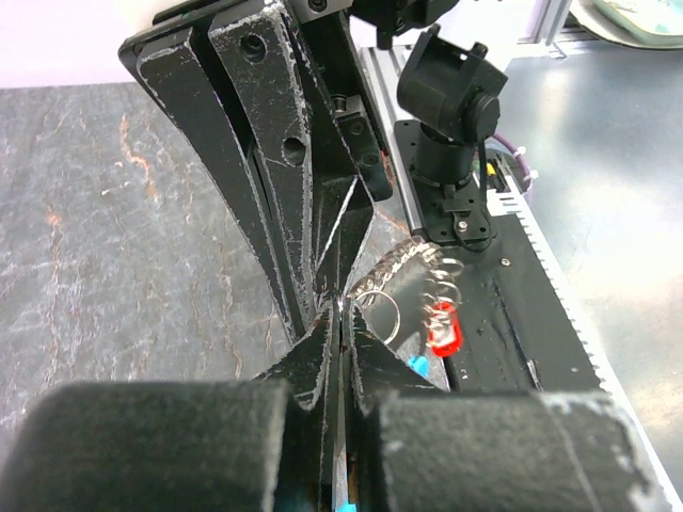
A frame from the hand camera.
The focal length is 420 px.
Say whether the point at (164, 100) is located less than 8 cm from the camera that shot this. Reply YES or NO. NO.
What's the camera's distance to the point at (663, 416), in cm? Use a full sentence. From the lens, the point at (663, 416) is about 31.3 cm away.
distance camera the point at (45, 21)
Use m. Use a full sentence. The point at (45, 21) appears at a camera distance of 0.565 m.
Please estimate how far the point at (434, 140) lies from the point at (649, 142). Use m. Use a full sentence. The distance of the point at (434, 140) from the point at (649, 142) is about 0.312 m.
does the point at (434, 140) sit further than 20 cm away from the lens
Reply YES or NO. YES.
